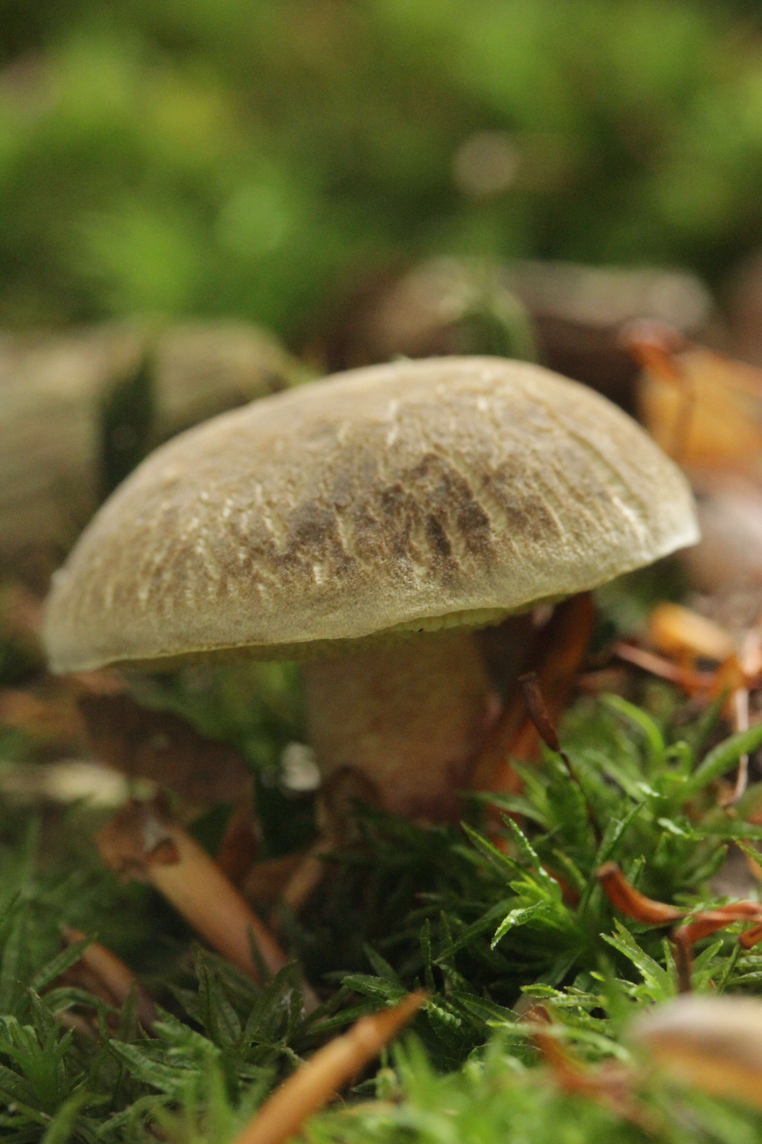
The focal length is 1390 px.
Operator: Determine whether the mushroom is positioned farther from the camera than the mushroom stem. Write 1 for yes and 0 for no.
Robot: 0
Operator: Please give distance of the mushroom at pixel (374, 549) from the mushroom stem at pixel (404, 719). No need to be exact.
Robot: 3cm
Operator: please estimate depth for the fallen leaf fragment at pixel (191, 886)
No need to be exact.
Robot: 13cm
Operator: Give the depth of pixel (460, 430) relative to the camera. No need to be exact.
Robot: 12cm
